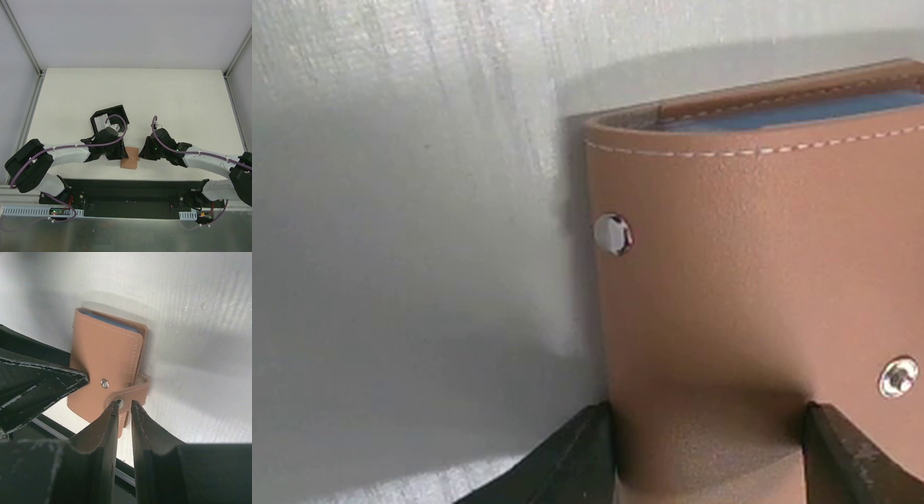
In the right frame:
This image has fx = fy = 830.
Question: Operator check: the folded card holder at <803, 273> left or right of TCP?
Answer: right

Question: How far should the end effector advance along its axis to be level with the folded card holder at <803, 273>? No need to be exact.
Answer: 1 cm

